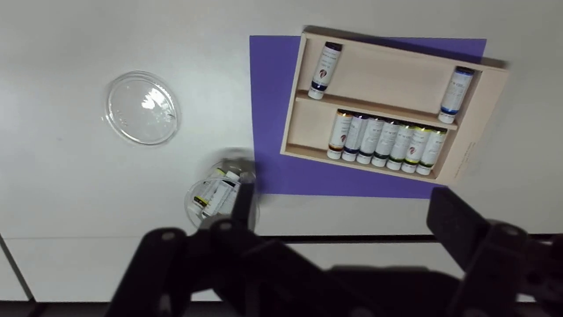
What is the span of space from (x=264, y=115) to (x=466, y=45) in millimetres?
302

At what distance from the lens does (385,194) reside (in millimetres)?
558

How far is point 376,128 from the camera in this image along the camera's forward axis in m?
0.479

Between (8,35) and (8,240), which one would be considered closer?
(8,35)

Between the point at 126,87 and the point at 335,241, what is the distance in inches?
17.67

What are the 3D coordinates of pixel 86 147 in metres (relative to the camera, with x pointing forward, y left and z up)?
(0.545, 0.332, 0.021)

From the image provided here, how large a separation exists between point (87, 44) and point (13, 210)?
37.6 cm

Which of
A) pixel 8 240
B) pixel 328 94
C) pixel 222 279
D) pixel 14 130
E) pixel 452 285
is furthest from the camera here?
pixel 8 240

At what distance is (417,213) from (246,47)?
40.3cm

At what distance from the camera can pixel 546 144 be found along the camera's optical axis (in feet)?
1.667

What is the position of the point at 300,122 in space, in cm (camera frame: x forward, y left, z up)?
(50.1, -2.6, 5.8)

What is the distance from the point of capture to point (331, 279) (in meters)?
0.080

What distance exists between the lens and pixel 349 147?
496 millimetres

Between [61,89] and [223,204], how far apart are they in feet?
1.015

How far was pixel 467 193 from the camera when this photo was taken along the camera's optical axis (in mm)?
554

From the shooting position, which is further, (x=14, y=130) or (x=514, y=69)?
(x=14, y=130)

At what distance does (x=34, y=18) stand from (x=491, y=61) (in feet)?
2.125

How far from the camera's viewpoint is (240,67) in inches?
18.66

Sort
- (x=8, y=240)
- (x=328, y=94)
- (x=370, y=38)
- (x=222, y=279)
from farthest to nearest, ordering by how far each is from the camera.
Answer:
(x=8, y=240) > (x=328, y=94) > (x=370, y=38) > (x=222, y=279)

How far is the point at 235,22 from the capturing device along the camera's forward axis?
0.447 metres

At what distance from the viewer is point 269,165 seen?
54.1 cm

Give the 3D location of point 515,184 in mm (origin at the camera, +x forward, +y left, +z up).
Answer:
(542, -389, -41)

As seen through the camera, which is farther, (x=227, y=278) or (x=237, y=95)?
(x=237, y=95)
